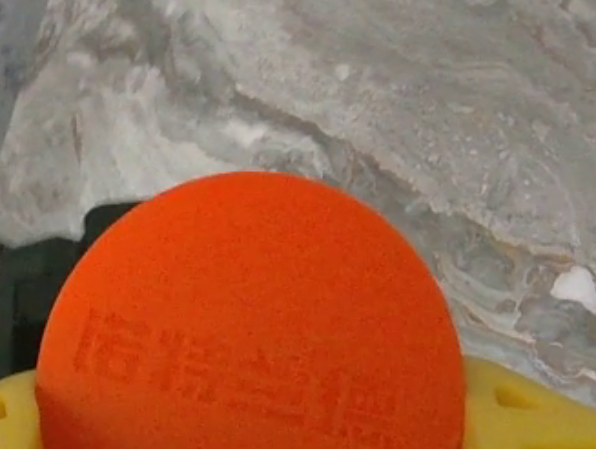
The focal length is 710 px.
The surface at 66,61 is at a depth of 60.6 cm.
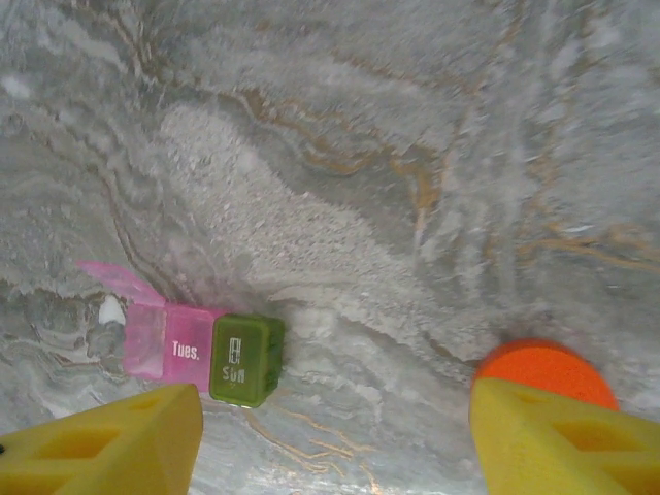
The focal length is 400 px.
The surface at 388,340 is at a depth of 18.8 cm.
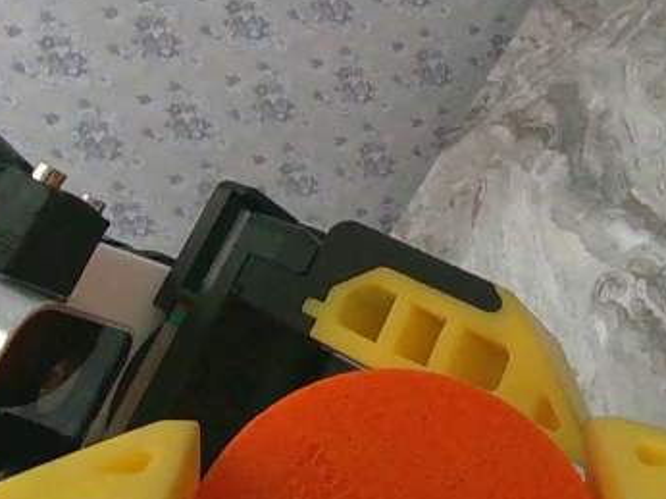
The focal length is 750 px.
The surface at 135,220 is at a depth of 77.5 cm.
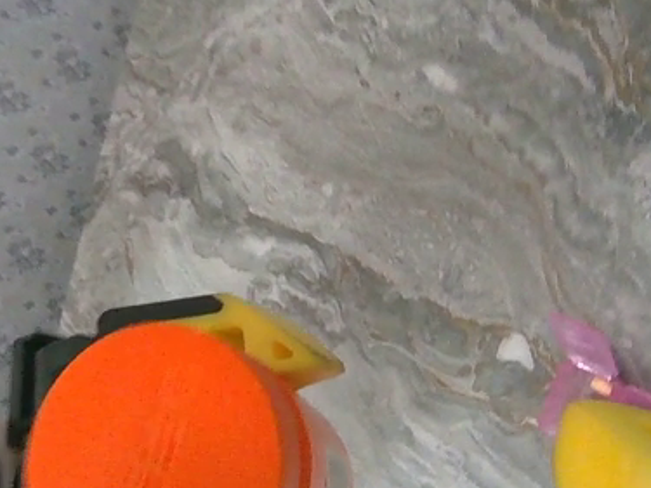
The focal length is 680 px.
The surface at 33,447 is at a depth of 12.3 cm.
